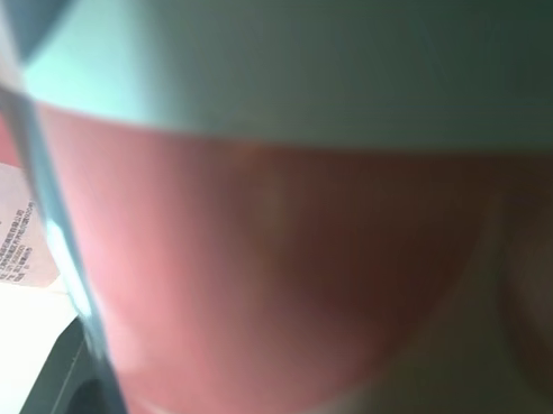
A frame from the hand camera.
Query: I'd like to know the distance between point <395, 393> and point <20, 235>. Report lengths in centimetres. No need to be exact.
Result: approx. 12cm
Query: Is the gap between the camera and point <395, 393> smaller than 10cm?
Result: yes
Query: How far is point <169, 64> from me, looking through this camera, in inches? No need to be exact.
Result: approx. 2in
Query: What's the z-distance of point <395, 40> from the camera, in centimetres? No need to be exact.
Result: approx. 5cm
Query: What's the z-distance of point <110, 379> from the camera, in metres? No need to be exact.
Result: approx. 0.08m
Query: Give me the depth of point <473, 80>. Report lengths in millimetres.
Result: approx. 56mm
